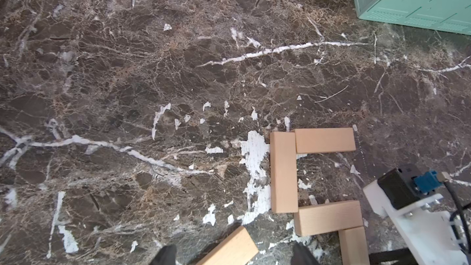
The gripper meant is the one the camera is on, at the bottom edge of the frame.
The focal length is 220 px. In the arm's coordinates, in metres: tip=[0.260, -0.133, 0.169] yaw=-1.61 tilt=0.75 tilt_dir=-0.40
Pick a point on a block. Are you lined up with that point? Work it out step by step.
Block: pixel (223, 262)
Where the gripper would land if lowered vertically: (190, 215)
Gap right in the picture ~ 0.034 m
Gap up in the picture ~ -0.044 m
Picture right, in the arm's axes = (cos(yaw), sin(yaw)) = (cos(-1.61), sin(-1.61)) = (-0.039, -0.999)
Picture up, in the arm's axes = (-sin(yaw), cos(yaw)) = (0.999, -0.039)
Move = gap right * picture right + gap up * picture up = 0.034 * (-0.039, -0.999) + (-0.044) * (0.999, -0.039) = (-0.045, -0.032) m
Goal = tip + move = (0.260, -0.133) + (-0.045, -0.032) = (0.215, -0.165) m
Length of the move = sqrt((-0.045)**2 + (-0.032)**2) = 0.055 m
Lined up (within 0.02 m)? 0.055 >= 0.02, so no
